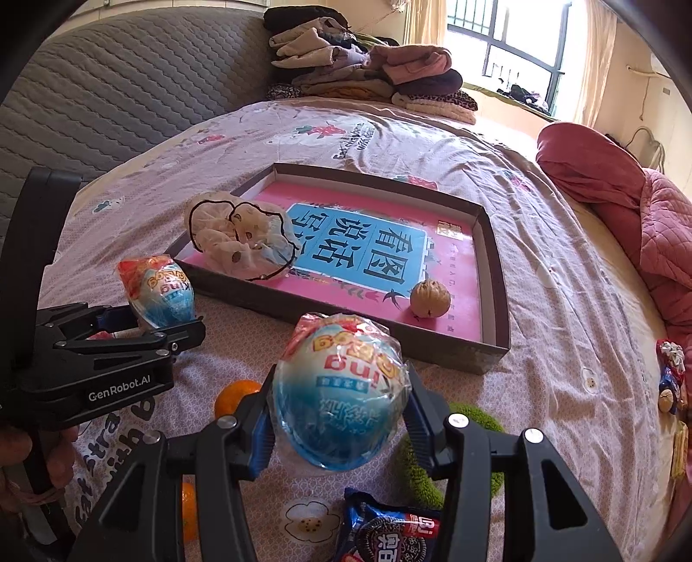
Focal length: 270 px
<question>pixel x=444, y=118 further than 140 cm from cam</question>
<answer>No.</answer>
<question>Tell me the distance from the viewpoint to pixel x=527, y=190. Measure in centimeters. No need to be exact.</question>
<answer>43 cm.</answer>
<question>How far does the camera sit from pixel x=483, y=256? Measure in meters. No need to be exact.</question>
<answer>0.26 m.</answer>
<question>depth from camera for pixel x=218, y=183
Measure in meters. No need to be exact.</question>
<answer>0.35 m.</answer>
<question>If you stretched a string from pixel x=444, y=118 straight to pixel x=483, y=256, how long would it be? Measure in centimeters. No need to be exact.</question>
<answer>98 cm.</answer>
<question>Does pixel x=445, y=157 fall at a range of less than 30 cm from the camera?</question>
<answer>No.</answer>
